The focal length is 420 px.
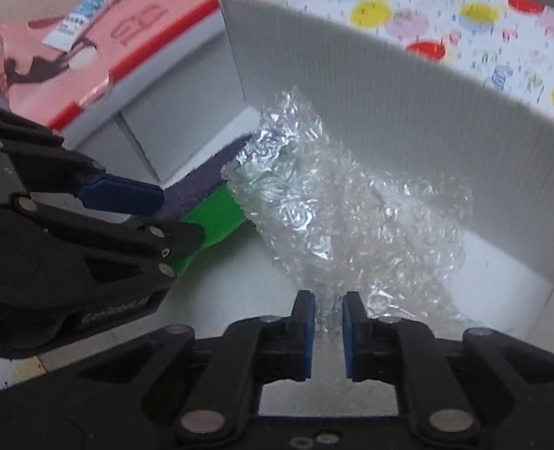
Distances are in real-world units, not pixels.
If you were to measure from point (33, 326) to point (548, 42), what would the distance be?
1.450ft

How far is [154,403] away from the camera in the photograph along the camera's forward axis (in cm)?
7.3

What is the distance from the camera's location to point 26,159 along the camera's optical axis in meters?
0.145

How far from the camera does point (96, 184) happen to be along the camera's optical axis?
0.568 feet

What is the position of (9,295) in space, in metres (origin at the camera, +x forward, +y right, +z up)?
(0.085, -0.064, -0.017)

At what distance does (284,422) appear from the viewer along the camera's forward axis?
0.064 metres

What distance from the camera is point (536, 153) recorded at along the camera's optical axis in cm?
16.6

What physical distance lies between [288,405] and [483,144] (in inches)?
6.76

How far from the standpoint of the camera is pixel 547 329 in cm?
16.6

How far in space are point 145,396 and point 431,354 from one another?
59mm

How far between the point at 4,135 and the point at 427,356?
17.2 cm

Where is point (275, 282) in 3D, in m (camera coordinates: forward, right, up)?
(0.258, -0.001, -0.035)

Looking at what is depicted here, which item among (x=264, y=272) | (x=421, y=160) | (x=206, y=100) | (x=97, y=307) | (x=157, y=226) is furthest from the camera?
(x=206, y=100)

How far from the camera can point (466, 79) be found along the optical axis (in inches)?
6.74

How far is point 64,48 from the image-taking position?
44.7 cm

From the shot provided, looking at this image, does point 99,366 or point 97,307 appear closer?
point 99,366

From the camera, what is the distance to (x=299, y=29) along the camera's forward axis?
227 millimetres

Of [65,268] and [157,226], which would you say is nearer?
[65,268]

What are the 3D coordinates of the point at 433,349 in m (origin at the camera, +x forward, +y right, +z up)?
(0.088, 0.035, -0.029)

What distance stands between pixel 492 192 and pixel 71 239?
7.87 inches

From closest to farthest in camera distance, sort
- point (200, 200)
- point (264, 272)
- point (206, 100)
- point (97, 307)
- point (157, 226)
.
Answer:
1. point (97, 307)
2. point (157, 226)
3. point (200, 200)
4. point (264, 272)
5. point (206, 100)

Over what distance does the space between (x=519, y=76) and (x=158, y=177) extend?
0.308 metres

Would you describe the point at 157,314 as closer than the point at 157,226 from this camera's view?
No
